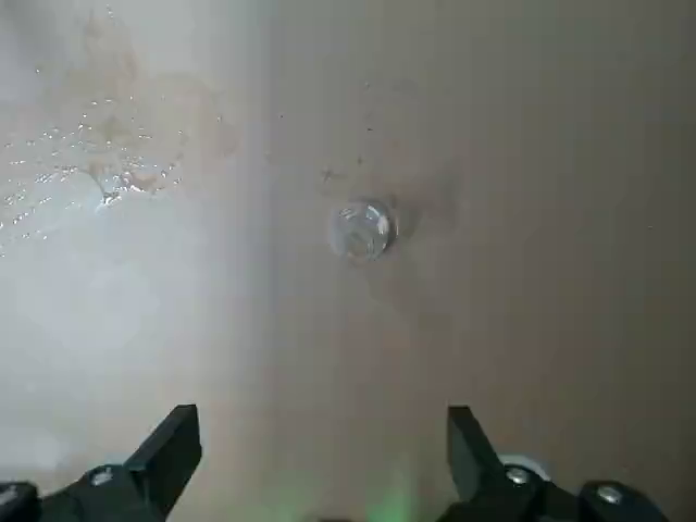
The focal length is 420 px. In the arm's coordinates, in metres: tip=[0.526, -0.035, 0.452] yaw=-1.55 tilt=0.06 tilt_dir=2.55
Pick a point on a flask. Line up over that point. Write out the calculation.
Flask: pixel (362, 228)
Spot straight below the gripper: (354, 250)
Offset right in the picture ≈ 0.011 m
Offset up in the picture ≈ 0.031 m
Picture right, in the arm's axes = (cos(yaw), sin(yaw)) = (cos(-1.55), sin(-1.55)) = (0.021, -1.000)
Picture up, in the arm's axes = (-sin(yaw), cos(yaw)) = (1.000, 0.021)
Move = offset right * picture right + offset up * picture up = 0.011 * (0.021, -1.000) + 0.031 * (1.000, 0.021) = (0.031, -0.010) m
New position = tip + move = (0.526, -0.035) + (0.031, -0.010) = (0.557, -0.045) m
Length of the move = sqrt(0.031^2 + (-0.010)^2) = 0.033 m
Lined up before moving (within 0.02 m)? 0.033 >= 0.02, so no
